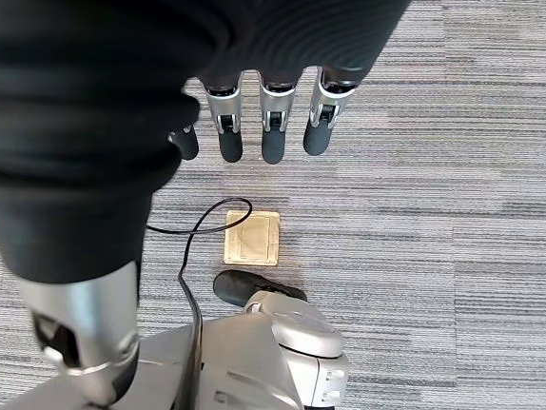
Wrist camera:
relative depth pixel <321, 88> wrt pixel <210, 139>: -48 centimeters.
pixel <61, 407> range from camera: 8 centimeters.
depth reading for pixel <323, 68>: 11 centimeters.
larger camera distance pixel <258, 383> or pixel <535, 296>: Pixel <535, 296>.
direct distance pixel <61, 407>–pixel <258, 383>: 7 centimeters.
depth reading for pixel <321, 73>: 13 centimeters.
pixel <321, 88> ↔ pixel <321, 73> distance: 1 centimeter.
